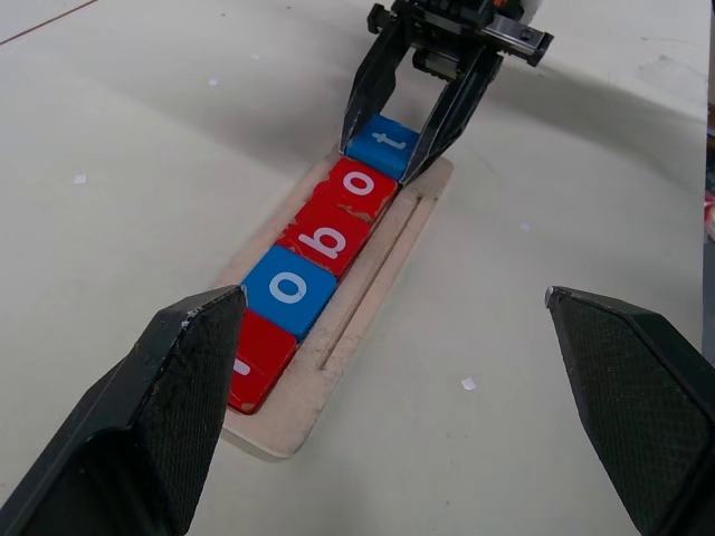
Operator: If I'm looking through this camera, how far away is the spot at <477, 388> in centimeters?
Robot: I'd say 17.2 cm.
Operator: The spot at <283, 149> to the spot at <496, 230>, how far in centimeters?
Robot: About 11.7 cm apart.
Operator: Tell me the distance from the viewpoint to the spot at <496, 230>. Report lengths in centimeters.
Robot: It's roughly 21.8 cm from the lens.
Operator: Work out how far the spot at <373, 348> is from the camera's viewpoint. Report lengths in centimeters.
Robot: The depth is 17.5 cm.
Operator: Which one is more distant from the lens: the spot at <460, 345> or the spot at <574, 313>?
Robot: My answer is the spot at <460, 345>.
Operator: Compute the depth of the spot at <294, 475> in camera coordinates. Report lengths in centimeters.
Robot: 14.5 cm.
